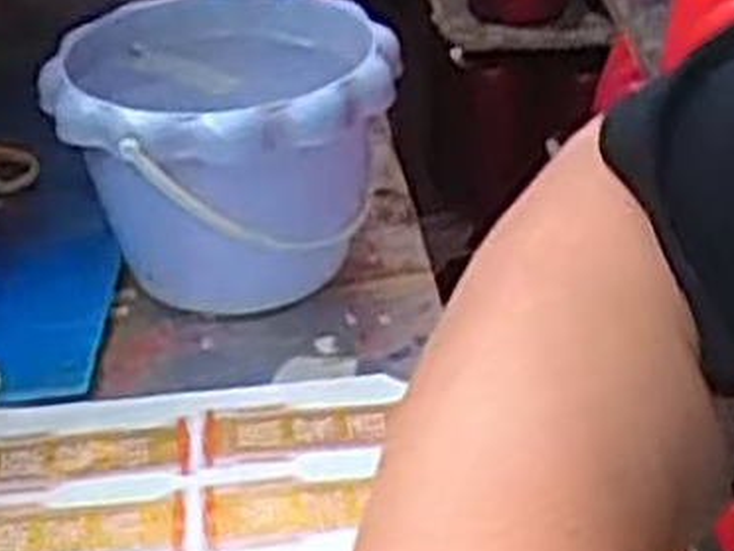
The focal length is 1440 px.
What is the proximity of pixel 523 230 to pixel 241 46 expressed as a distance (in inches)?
15.51

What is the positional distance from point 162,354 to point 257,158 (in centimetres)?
11.0

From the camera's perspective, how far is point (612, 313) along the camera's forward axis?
13.28 inches

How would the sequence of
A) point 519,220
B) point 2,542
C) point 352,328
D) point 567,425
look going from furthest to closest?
point 352,328, point 2,542, point 519,220, point 567,425

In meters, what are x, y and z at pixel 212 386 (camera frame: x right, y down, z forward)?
(-0.069, 0.049, 0.640)

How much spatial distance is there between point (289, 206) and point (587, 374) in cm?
33.1

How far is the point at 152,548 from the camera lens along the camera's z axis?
544 millimetres

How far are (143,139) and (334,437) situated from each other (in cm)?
14.9

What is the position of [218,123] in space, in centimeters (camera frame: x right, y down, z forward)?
(-6.2, -6.3, 60.4)

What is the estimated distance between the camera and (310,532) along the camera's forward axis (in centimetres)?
54.9

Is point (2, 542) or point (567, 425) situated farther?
point (2, 542)

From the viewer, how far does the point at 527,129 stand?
1.386 m

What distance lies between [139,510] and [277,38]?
282 millimetres

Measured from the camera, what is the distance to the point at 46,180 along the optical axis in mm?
817

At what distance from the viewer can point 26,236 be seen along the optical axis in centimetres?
77.3

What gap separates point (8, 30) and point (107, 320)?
0.349m

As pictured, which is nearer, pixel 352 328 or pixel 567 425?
pixel 567 425

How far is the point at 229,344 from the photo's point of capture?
67.5 centimetres

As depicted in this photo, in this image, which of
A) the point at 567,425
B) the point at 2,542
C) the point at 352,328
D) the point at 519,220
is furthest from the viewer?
the point at 352,328

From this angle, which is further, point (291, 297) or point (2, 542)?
point (291, 297)

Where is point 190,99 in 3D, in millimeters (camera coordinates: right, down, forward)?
(-91, -91, 746)

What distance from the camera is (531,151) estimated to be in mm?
1402

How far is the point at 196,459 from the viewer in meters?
0.599
